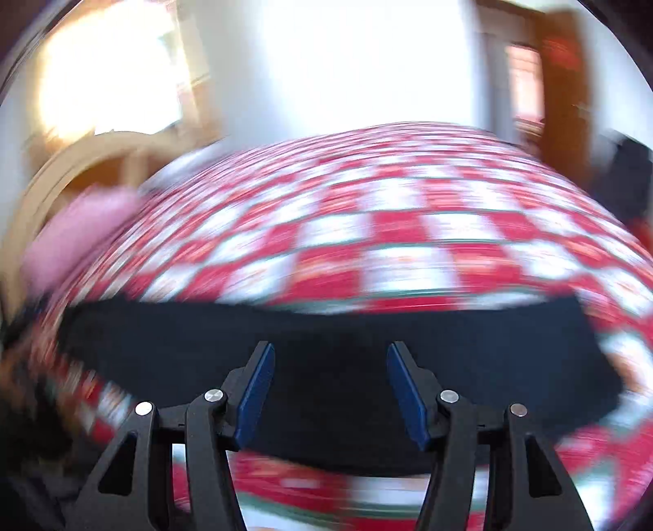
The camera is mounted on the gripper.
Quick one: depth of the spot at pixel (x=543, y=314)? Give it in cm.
15.7cm
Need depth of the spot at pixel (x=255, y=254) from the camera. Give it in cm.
33.5cm
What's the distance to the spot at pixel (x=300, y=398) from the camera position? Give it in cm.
16.3cm
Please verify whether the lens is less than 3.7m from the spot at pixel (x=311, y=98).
yes
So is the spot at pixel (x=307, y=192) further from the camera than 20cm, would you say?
yes
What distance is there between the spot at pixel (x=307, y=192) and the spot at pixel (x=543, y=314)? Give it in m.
0.444m
